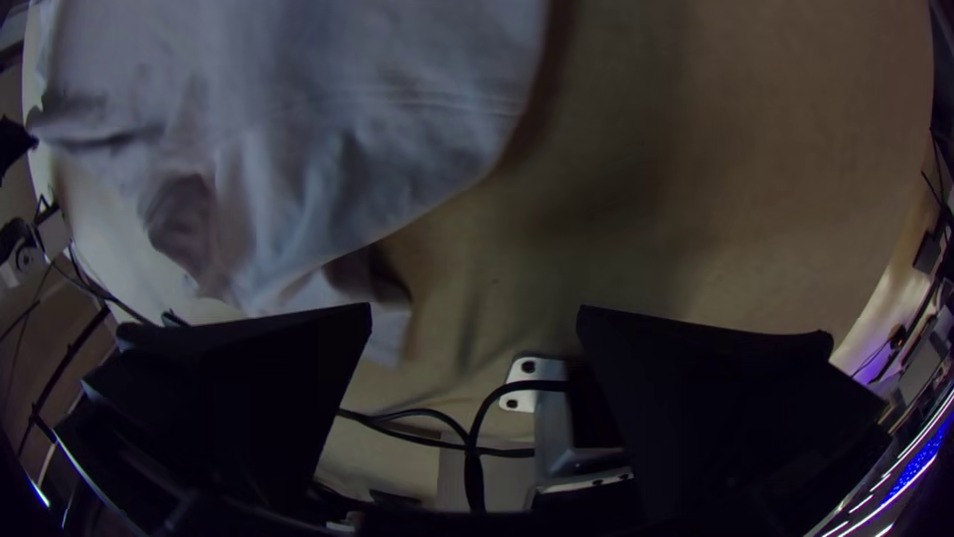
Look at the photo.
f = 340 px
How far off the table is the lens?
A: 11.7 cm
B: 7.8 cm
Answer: A
